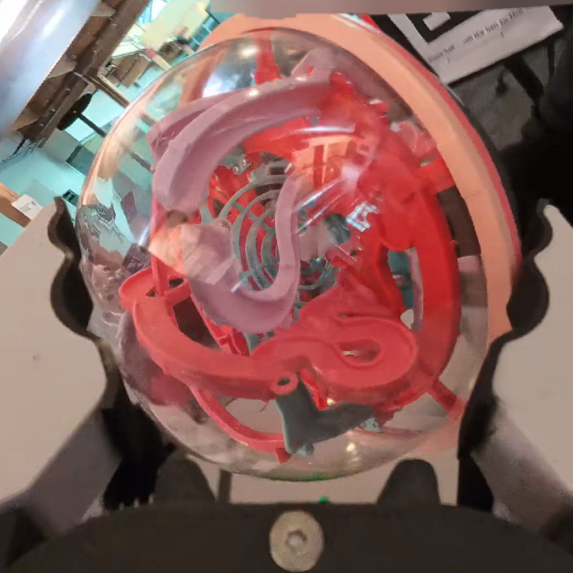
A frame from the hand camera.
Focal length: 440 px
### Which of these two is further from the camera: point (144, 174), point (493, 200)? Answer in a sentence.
It would be point (144, 174).

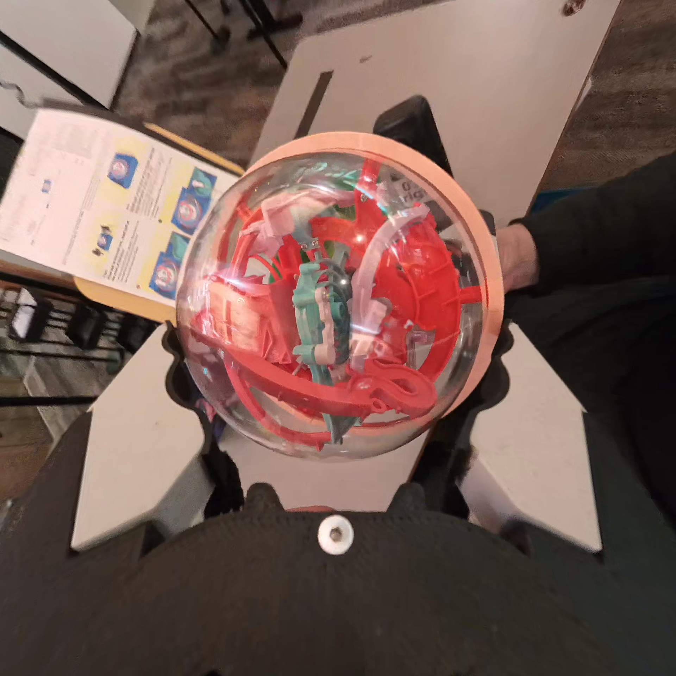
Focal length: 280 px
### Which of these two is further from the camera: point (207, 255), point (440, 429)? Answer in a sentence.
It would be point (440, 429).

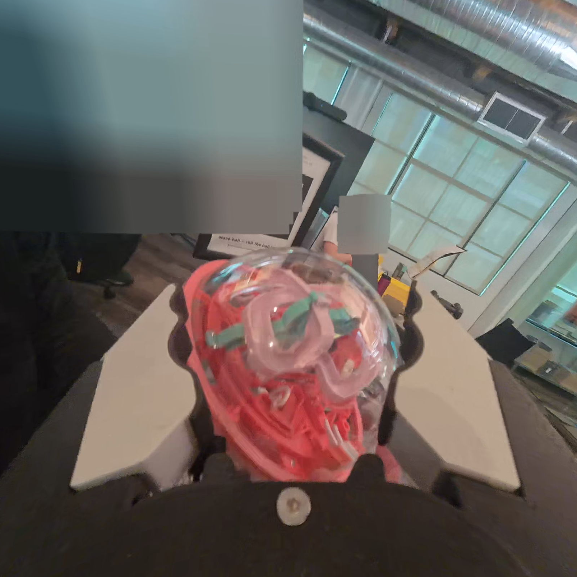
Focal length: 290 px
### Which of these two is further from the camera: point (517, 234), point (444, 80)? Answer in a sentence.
It would be point (517, 234).

